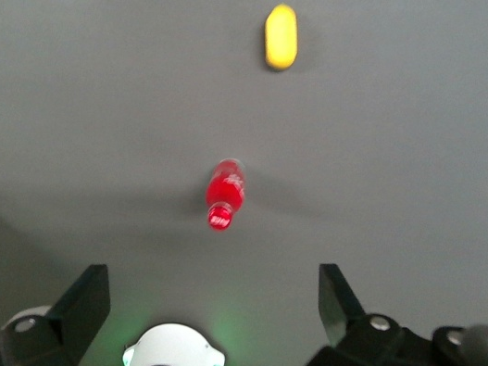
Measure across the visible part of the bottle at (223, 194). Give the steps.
Physical size ~ 5.0 cm
Edge pixels: (206, 194), (244, 194)
Apparent size = 244 - 206 = 38 px
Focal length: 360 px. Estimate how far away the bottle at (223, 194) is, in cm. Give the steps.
Depth = focal length * physical size / apparent size = 360 * 5.0 / 38 = 47.4 cm
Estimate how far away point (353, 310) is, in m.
0.106
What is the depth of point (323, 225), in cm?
60.3
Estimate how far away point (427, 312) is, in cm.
63.3
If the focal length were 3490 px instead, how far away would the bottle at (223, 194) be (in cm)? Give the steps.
Depth = focal length * physical size / apparent size = 3490 * 5.0 / 38 = 459.2 cm
